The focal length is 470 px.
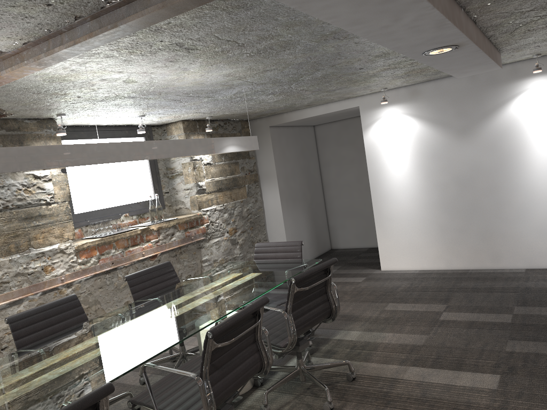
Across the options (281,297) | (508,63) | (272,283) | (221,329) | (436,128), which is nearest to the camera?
(221,329)

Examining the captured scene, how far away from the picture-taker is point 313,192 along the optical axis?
24.1 ft

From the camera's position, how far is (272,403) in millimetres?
2989

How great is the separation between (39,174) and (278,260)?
2.06 metres

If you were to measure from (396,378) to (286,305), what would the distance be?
0.96m

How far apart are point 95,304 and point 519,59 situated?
4626 mm

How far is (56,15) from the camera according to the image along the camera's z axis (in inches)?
69.1

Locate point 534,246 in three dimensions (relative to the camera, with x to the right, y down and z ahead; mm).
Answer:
(2731, 433, 4957)

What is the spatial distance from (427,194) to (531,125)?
126 cm

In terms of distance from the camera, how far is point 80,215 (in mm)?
4542

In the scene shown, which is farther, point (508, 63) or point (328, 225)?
point (328, 225)

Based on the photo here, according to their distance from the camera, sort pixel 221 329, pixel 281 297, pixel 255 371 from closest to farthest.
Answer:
1. pixel 221 329
2. pixel 255 371
3. pixel 281 297

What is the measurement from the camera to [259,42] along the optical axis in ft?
8.41

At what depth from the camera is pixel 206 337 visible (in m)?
2.01

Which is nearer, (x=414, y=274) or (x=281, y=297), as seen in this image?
(x=281, y=297)

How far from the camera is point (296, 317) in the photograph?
9.30ft

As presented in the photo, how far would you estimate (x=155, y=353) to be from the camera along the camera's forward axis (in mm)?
2190

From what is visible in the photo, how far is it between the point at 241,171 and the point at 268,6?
4275mm

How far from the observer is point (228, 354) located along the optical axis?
7.31 feet

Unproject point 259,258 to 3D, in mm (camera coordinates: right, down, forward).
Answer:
(-122, 463, 4085)

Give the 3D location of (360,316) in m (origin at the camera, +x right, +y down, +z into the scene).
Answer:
(0.80, 1.02, 4.34)

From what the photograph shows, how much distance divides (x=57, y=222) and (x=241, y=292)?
1863mm

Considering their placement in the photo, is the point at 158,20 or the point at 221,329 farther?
the point at 221,329
